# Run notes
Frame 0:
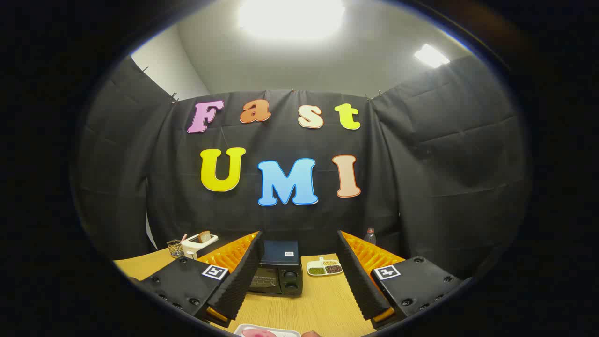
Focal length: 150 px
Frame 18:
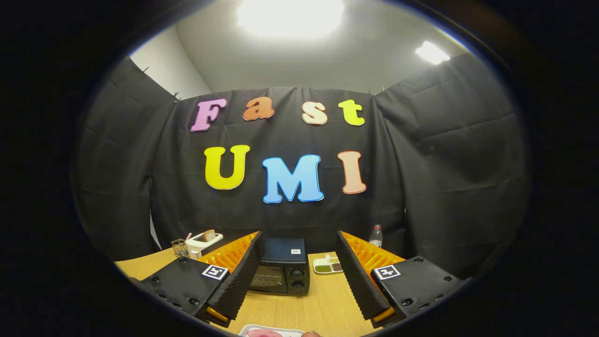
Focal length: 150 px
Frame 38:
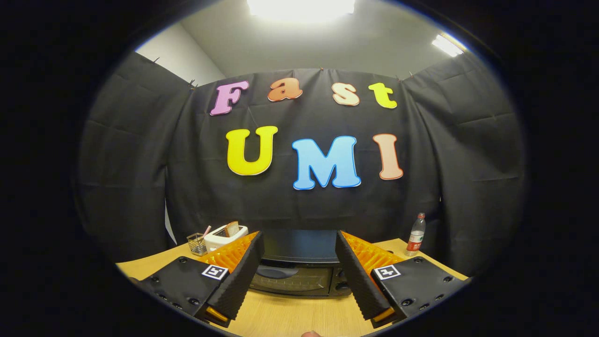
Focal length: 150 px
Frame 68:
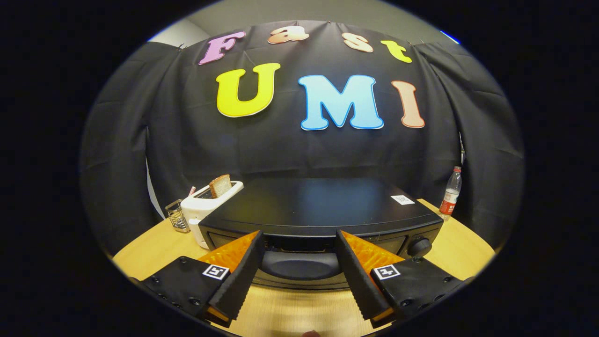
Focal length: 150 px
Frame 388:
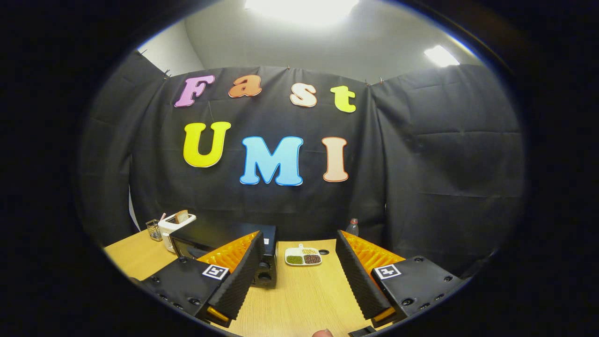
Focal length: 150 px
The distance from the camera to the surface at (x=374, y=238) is 0.81m.
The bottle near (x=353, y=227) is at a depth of 0.59m.
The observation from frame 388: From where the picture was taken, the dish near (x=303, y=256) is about 0.57m away.
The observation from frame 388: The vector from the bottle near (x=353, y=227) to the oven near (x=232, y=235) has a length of 0.47m.
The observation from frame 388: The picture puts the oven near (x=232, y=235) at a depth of 0.42m.
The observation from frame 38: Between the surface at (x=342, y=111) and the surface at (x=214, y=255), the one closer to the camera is the surface at (x=214, y=255).
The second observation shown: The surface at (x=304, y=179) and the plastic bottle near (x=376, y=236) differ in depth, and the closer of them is the plastic bottle near (x=376, y=236).
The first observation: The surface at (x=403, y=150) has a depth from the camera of 0.82m.
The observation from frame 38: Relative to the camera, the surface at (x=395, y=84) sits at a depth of 0.92m.
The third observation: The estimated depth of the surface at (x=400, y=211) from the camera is 0.76m.
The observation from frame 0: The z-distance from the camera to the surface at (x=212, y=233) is 0.75m.
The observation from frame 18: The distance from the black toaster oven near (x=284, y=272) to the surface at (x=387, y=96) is 1.44m.
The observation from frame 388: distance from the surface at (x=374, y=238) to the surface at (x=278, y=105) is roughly 1.15m
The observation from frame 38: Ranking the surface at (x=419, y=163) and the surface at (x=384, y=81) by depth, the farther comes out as the surface at (x=384, y=81).
